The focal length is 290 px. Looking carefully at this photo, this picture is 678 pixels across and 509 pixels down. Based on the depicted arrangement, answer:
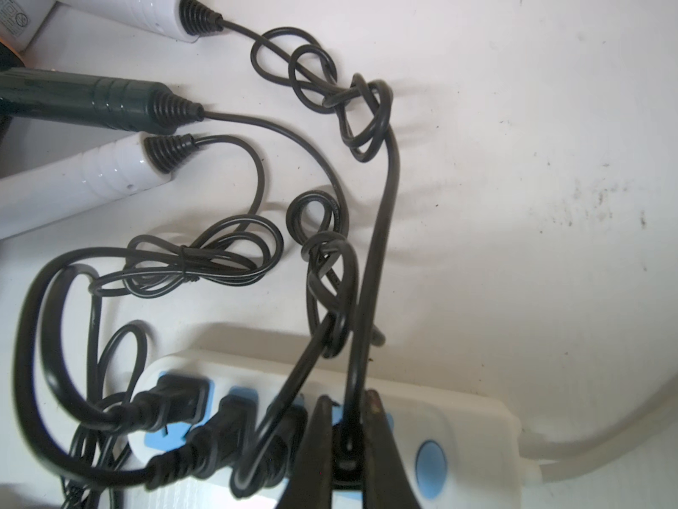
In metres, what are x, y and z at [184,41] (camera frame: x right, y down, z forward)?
(-0.137, -0.175, 0.250)

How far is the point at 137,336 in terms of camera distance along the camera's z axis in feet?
0.622

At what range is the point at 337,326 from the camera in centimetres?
10.5

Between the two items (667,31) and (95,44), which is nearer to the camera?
(667,31)

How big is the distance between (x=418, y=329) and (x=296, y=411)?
77 mm

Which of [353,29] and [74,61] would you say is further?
[74,61]

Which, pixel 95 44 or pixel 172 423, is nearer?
pixel 172 423

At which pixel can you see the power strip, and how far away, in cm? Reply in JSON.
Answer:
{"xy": [474, 423], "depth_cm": 12.8}

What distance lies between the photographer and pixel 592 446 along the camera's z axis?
0.453 feet

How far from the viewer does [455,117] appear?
19.0 centimetres

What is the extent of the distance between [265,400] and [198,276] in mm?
81

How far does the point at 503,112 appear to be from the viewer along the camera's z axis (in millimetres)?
185

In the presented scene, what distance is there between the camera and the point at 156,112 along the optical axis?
203 mm

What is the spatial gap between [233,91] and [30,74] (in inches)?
5.85

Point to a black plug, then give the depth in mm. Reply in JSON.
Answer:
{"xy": [344, 454], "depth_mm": 86}

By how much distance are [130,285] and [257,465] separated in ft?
0.464

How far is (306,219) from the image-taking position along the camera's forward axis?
7.51 inches

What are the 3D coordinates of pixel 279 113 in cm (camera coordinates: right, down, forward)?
(-4.4, -9.9, 21.4)

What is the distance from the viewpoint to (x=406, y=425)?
131mm
